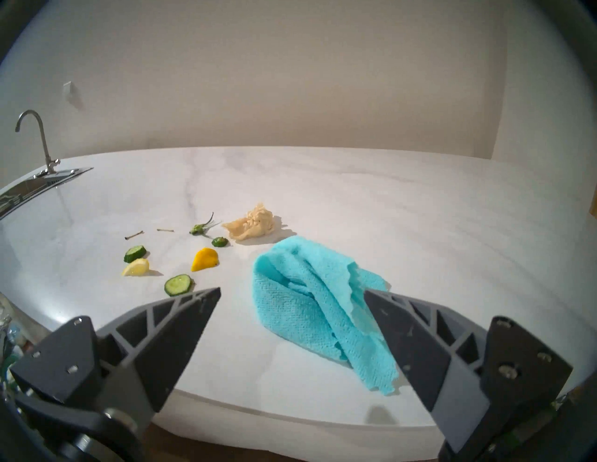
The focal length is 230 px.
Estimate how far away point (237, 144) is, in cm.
105.0
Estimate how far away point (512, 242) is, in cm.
28.4
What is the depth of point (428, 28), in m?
0.724
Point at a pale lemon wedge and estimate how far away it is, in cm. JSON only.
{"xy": [140, 267], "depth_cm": 24.0}
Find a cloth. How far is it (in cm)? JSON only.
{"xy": [307, 287], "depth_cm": 18.6}
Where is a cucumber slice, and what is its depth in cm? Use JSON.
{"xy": [179, 284], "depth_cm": 22.6}
